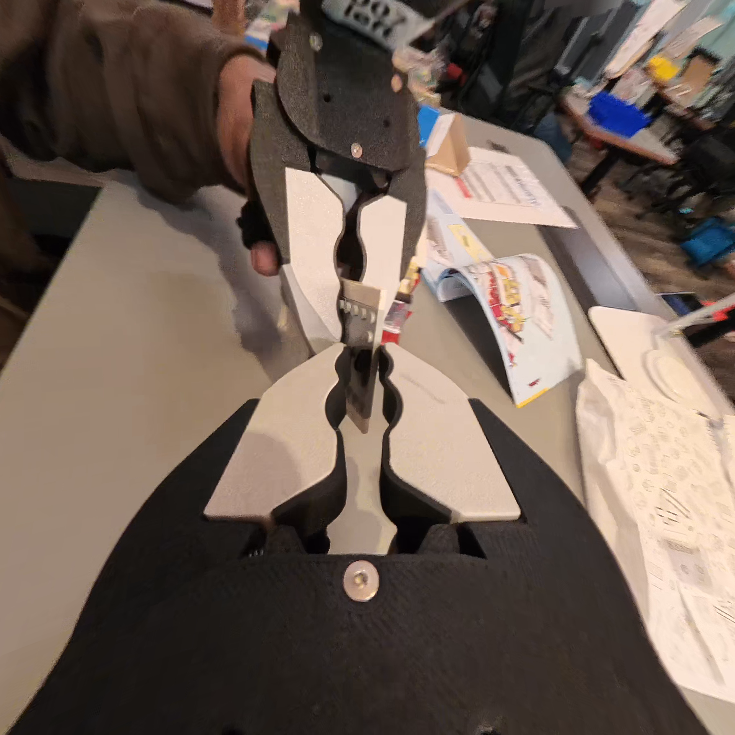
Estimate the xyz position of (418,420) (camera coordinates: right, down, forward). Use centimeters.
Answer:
(1.4, 1.5, 8.7)

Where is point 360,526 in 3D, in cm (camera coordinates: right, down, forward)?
(-0.5, 10.9, 21.0)

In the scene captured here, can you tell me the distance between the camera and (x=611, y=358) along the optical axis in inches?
15.30

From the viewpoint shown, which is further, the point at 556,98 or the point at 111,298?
the point at 556,98

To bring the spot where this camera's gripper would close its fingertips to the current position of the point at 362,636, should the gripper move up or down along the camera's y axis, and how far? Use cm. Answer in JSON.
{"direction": "down", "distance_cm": 4.7}

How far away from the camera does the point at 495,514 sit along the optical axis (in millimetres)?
64

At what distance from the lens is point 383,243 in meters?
0.158

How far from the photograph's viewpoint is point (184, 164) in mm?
219

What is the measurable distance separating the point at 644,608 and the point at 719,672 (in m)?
0.079

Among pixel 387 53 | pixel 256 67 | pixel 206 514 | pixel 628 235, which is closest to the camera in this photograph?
pixel 206 514

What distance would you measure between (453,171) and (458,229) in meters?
0.154

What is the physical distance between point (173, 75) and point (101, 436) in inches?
8.63

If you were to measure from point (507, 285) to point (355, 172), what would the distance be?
225 millimetres

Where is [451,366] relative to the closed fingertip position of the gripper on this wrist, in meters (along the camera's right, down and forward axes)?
(0.085, 0.007, 0.162)

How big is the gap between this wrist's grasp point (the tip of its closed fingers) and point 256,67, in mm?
173

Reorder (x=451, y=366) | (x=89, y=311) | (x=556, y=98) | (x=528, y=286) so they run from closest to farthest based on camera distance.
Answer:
(x=89, y=311) < (x=451, y=366) < (x=528, y=286) < (x=556, y=98)

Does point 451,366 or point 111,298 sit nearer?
point 111,298

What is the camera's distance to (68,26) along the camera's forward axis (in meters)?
0.191

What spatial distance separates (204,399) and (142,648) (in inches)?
7.89

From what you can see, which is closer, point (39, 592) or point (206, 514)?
point (206, 514)

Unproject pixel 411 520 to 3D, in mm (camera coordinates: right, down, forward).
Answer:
(10, 35, 72)

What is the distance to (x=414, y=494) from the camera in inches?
2.65

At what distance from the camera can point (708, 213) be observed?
3.132 meters

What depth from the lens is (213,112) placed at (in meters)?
0.179

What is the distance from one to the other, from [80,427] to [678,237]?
461.6cm

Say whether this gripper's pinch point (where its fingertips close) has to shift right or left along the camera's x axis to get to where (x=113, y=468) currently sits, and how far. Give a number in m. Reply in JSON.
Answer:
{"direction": "left", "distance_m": 0.154}

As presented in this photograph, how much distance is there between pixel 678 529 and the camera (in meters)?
0.281
